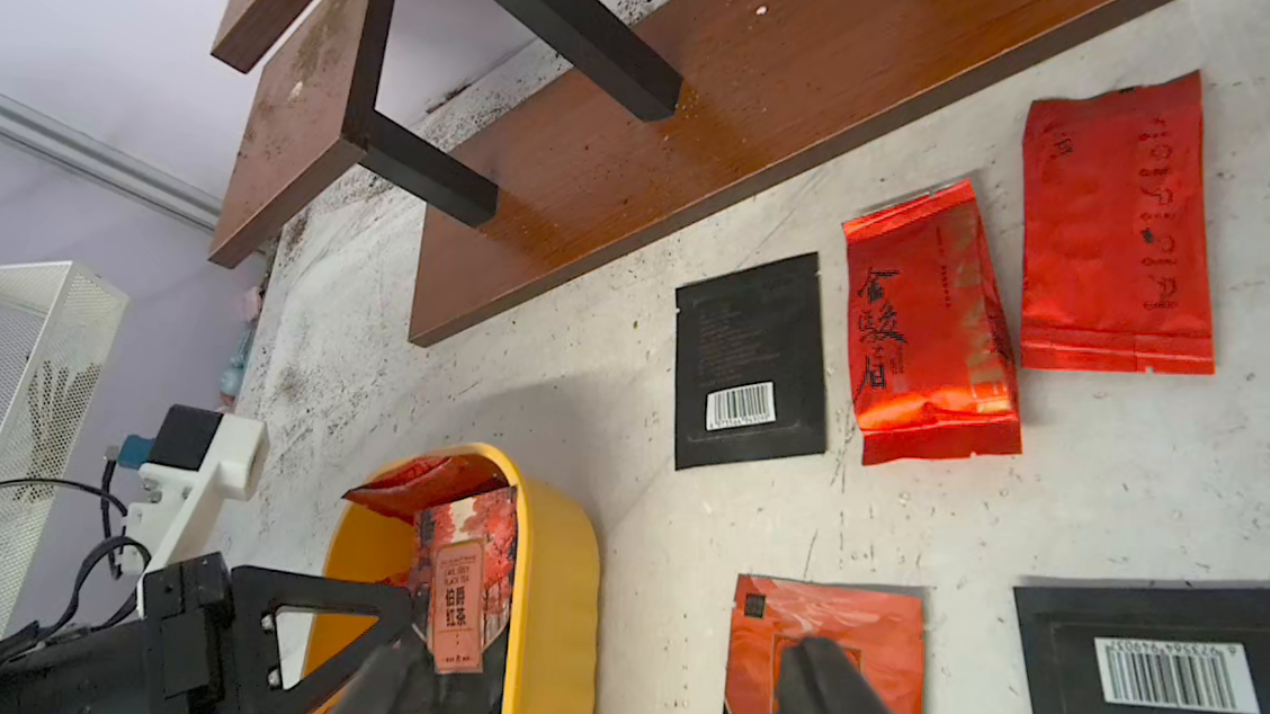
The distance of the barcode label at (1190,676) from the red foil tea bag at (1116,240) is about 12.5 centimeters.
From one end to the other, the red foil tea bag at (1116,240) is roughly 9.8 centimeters.
Of the two, the red foil tea bag at (1116,240) and the barcode label at (1190,676), the farther is the red foil tea bag.
